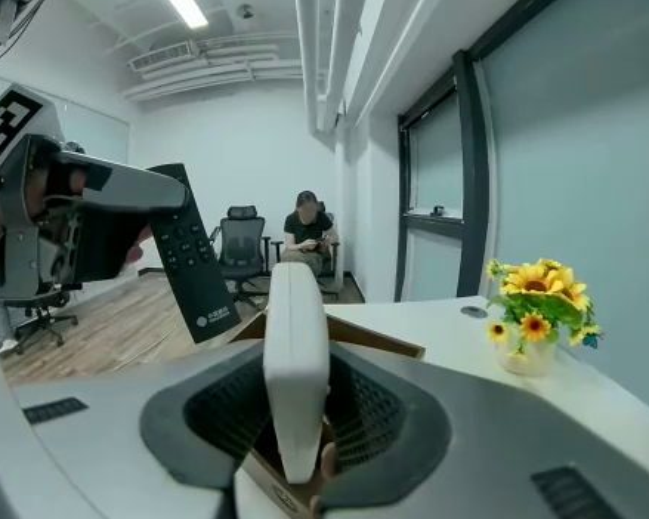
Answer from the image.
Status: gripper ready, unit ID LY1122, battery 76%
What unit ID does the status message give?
LY1122

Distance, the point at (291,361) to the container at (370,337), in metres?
about 0.195 meters

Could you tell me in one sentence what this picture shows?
A gripper holds a white object over a cardboard box on a white table, while another gripper holds a black remote and someone sits in an office chair in the background.

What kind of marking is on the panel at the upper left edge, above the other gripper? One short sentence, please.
It has a blocky black-and-white square pattern, like a fiducial marker.

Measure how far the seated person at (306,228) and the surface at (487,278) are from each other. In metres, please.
about 1.395 meters

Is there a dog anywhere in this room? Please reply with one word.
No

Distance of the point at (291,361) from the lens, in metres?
about 0.075 meters

